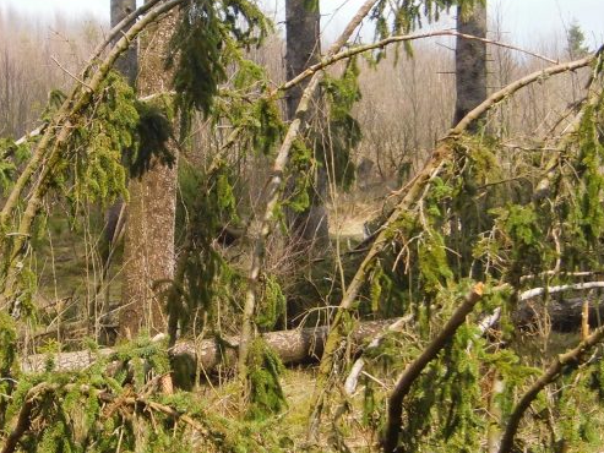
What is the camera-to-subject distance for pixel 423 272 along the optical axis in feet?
13.6

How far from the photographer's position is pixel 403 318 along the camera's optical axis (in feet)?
15.6

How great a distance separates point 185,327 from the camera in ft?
17.7

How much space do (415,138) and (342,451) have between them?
10.9m

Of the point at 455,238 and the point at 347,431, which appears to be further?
the point at 455,238

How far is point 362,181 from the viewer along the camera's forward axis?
17115mm

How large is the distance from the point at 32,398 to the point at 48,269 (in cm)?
968

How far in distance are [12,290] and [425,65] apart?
48.1 ft

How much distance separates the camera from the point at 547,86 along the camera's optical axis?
1656 centimetres

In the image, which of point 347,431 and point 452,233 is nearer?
point 347,431

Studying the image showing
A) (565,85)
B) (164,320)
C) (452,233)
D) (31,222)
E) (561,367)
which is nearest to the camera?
(561,367)

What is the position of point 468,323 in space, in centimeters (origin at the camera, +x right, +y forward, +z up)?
(61, 365, -36)

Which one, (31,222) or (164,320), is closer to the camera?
(31,222)

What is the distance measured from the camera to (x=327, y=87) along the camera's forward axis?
5230mm

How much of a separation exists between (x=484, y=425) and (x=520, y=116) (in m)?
11.5

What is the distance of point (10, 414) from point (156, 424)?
58 cm

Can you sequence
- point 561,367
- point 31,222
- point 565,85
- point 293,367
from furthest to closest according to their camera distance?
point 565,85
point 293,367
point 31,222
point 561,367

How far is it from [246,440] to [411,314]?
4.76 feet

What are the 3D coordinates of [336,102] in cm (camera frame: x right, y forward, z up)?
(18, 537, 68)

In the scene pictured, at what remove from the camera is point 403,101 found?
1721 centimetres

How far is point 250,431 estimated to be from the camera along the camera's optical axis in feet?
11.1

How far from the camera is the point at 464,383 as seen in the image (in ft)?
11.7

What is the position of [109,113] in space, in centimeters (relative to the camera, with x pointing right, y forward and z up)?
(-89, 448, 52)
